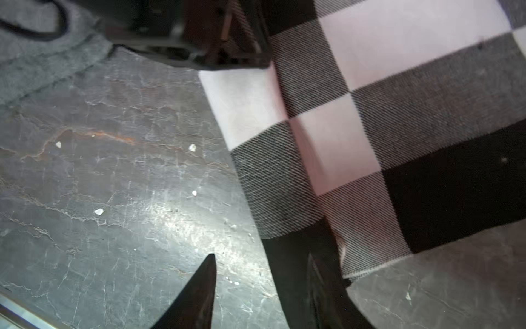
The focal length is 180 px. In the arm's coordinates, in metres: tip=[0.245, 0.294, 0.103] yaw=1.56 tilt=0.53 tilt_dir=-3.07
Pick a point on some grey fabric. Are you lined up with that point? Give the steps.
Grey fabric: at (282, 200)
Spot straight below the gripper: (264, 229)
Offset right in the picture ~ 0.016 m
Offset up in the picture ~ 0.024 m
Picture right, in the arm's axes = (cos(yaw), sin(yaw)) = (cos(1.56), sin(1.56)) = (0.011, 1.000)
Picture up, in the arm's axes = (-sin(yaw), cos(yaw)) = (-1.000, 0.011)
Move = offset right * picture right + offset up * picture up = 0.016 * (0.011, 1.000) + 0.024 * (-1.000, 0.011) = (-0.024, 0.016) m
Goal = tip + move = (0.245, 0.294) + (-0.024, 0.016) = (0.221, 0.310) m
Distance to move = sqrt((-0.024)**2 + 0.016**2) = 0.029 m
Lined up (within 0.02 m)? 0.029 >= 0.02, so no
